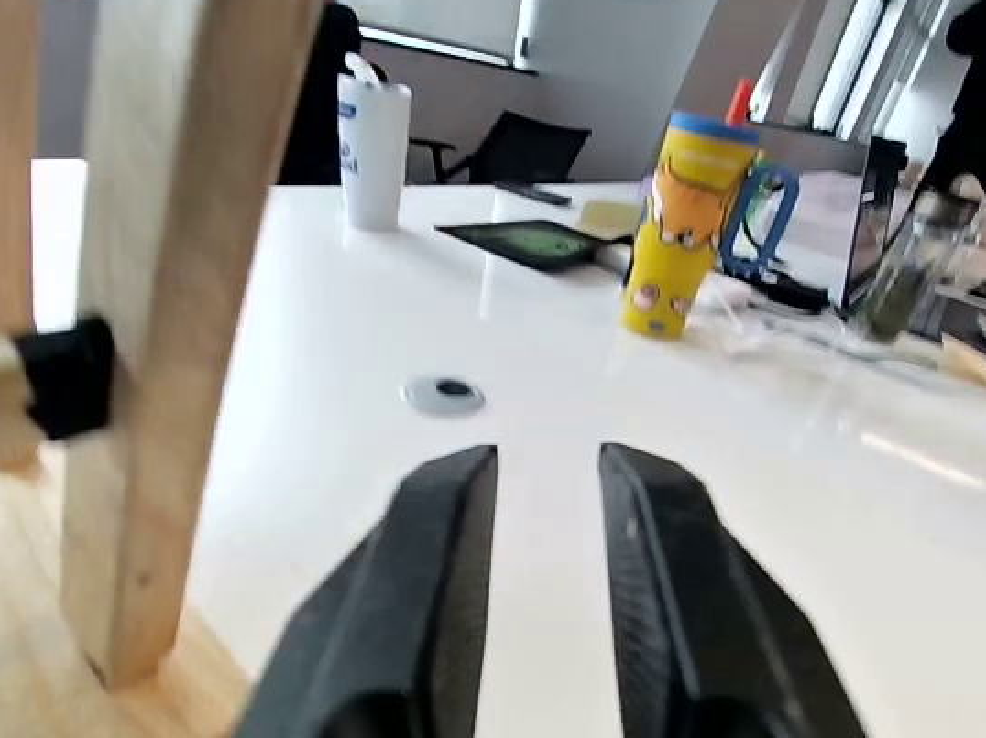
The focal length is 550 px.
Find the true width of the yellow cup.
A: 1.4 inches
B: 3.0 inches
B: 3.0 inches
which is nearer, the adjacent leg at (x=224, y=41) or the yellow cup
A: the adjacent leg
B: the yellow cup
A: the adjacent leg
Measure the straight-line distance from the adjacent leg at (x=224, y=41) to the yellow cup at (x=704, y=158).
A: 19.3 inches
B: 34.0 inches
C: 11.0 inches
A: 19.3 inches
